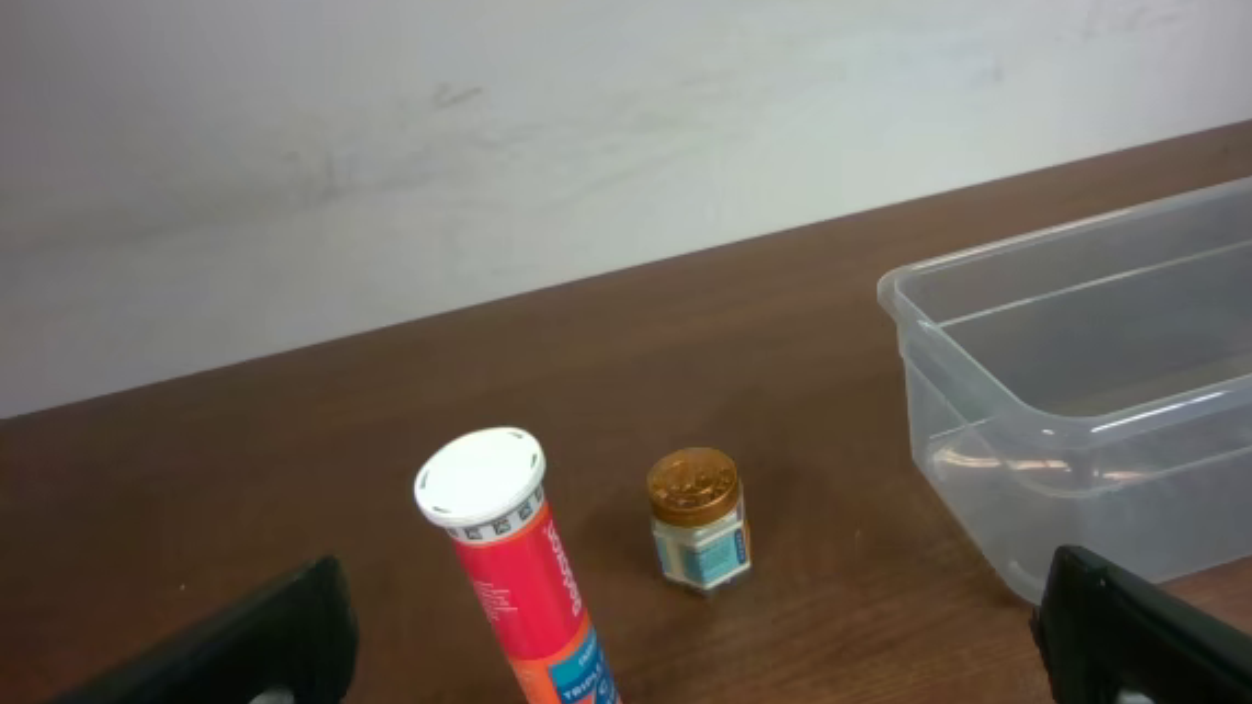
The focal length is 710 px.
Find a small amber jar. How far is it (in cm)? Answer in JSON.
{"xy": [693, 479], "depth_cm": 29.4}
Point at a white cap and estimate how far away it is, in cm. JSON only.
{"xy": [485, 470], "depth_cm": 17.8}
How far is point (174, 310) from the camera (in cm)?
56.4
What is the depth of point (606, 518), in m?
0.36
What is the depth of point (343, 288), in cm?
58.5
